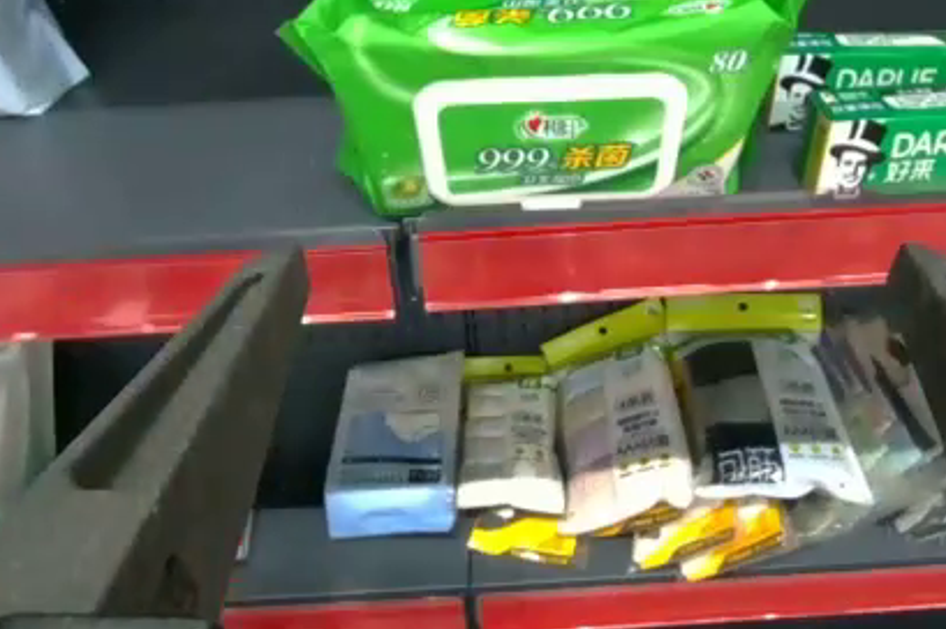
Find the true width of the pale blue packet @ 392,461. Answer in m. It's about 0.117 m across.
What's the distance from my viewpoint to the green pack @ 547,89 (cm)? 31.4 cm.
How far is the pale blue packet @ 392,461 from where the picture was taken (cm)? 72.3 cm, roughly.
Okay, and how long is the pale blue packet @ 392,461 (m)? I make the pale blue packet @ 392,461 about 0.178 m.
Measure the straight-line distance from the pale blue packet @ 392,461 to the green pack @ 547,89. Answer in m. About 0.495 m.
